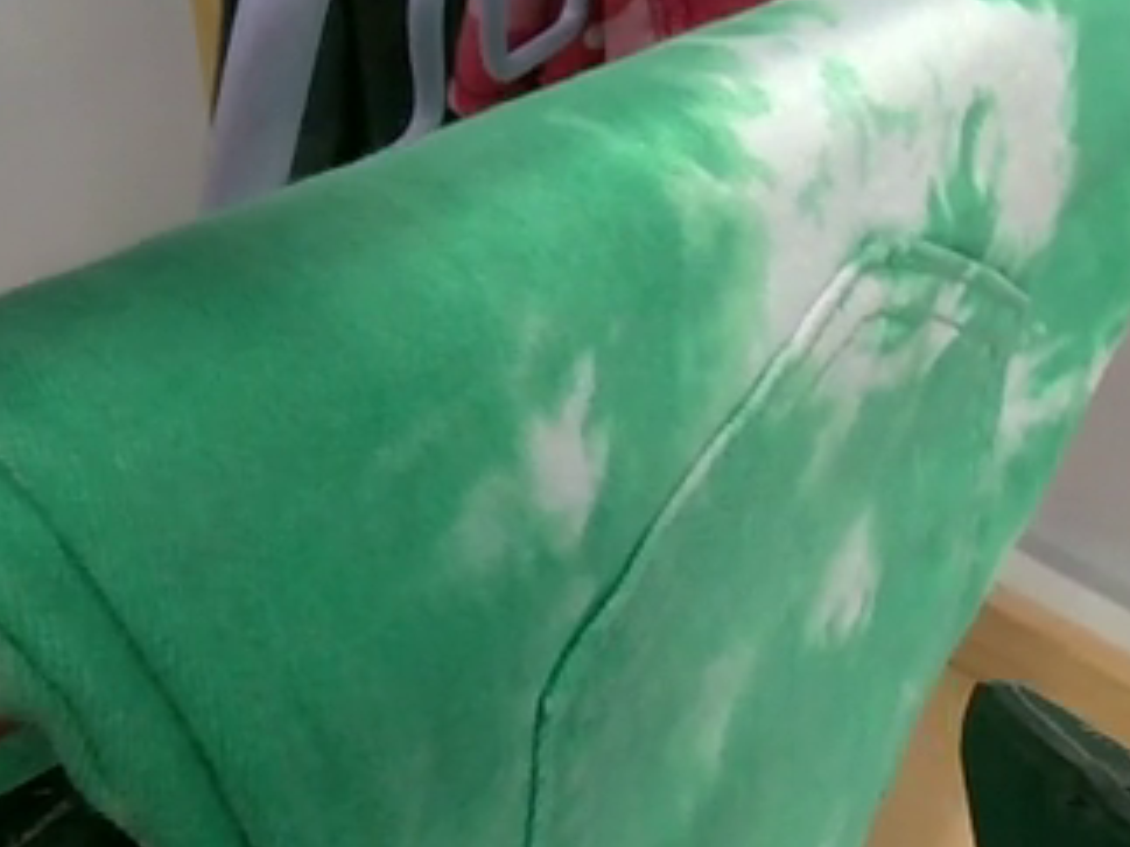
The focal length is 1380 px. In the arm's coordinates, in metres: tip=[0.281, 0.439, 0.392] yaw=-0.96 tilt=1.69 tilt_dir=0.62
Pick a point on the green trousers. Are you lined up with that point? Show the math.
Green trousers: pixel (680, 582)
Where the gripper would land if lowered straight down: (608, 716)
Offset right in the picture ≈ 0.008 m
Offset up in the picture ≈ 0.020 m
Picture right, in the arm's axes = (cos(yaw), sin(yaw)) = (cos(-0.96), sin(-0.96)) = (0.574, -0.819)
Picture up, in the arm's axes = (-sin(yaw), cos(yaw)) = (0.819, 0.574)
Move = offset right × picture right + offset up × picture up = 0.008 × (0.574, -0.819) + 0.020 × (0.819, 0.574) = (0.021, 0.005) m
Goal = tip + move = (0.281, 0.439) + (0.021, 0.005) = (0.302, 0.444) m
Length of the move = √(0.021² + 0.005²) = 0.022 m
Lined up (within 0.02 m)? 0.022 ≥ 0.02, so no
